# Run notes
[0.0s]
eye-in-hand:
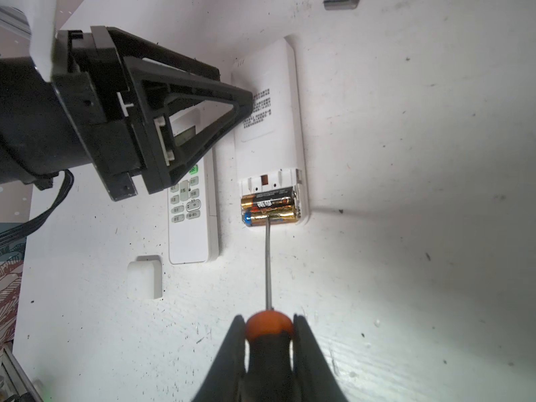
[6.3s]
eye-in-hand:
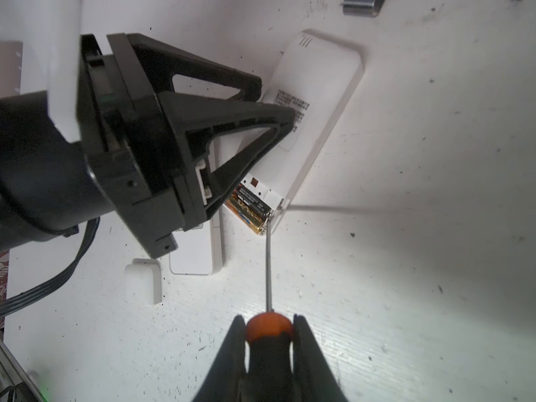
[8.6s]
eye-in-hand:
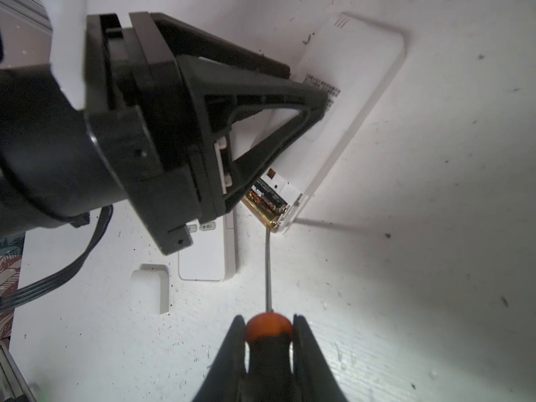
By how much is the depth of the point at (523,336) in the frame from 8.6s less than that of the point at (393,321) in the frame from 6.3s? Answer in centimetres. 3.7 centimetres
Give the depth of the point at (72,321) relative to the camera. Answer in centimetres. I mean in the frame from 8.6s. 33.4 centimetres
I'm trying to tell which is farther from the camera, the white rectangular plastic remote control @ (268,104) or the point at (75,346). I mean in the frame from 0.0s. the point at (75,346)
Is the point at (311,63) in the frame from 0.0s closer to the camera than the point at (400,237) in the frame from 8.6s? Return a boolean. false
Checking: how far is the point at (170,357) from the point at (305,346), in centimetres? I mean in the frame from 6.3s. 21.1 centimetres
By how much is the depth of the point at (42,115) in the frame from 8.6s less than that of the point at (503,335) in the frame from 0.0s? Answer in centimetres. 2.6 centimetres
